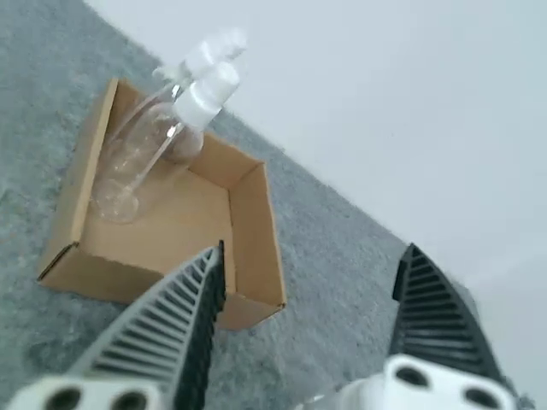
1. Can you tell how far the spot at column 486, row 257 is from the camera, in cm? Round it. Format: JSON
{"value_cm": 81}
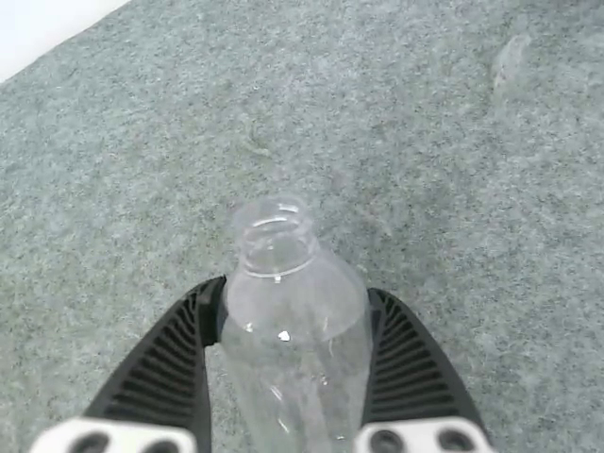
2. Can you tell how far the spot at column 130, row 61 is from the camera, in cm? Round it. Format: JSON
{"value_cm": 37}
